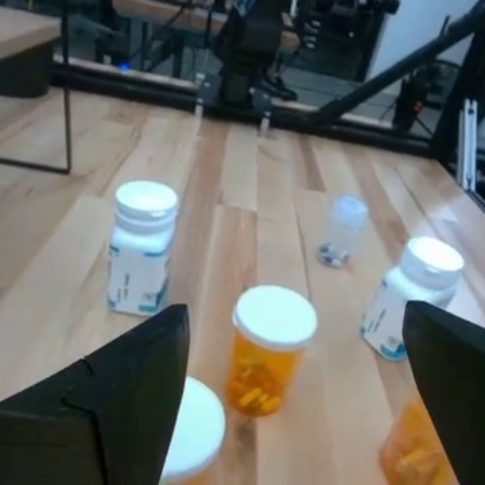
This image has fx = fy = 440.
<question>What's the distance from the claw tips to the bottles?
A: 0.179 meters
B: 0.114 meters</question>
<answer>B: 0.114 meters</answer>
